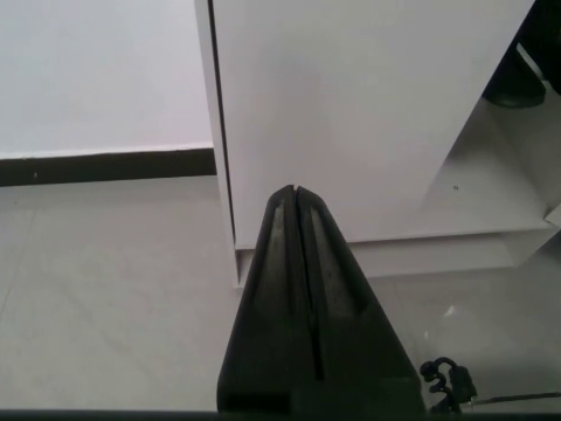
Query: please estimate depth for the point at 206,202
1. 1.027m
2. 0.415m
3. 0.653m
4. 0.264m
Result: 3
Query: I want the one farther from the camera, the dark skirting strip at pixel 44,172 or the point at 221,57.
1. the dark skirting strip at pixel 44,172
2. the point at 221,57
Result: 1
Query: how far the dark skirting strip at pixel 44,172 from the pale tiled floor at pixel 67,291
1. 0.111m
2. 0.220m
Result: 2
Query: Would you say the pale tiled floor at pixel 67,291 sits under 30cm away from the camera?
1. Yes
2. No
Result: 2
